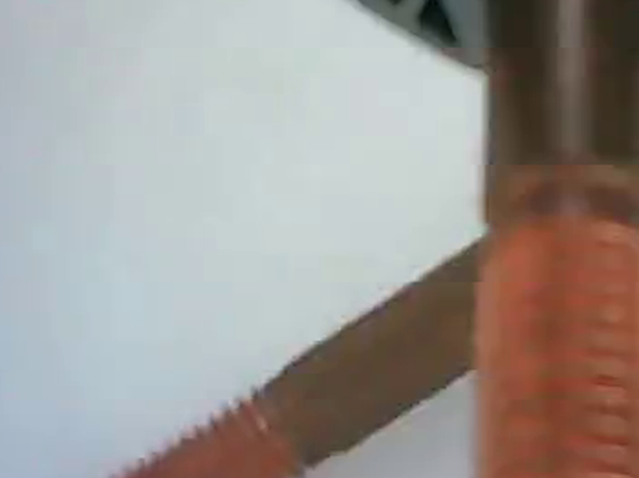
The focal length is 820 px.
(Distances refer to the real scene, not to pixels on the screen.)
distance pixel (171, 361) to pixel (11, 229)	1.8 inches
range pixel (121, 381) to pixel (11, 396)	1.0 inches
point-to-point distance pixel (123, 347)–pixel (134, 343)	0.1 inches
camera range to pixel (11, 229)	7.2 inches
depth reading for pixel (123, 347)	7.7 inches
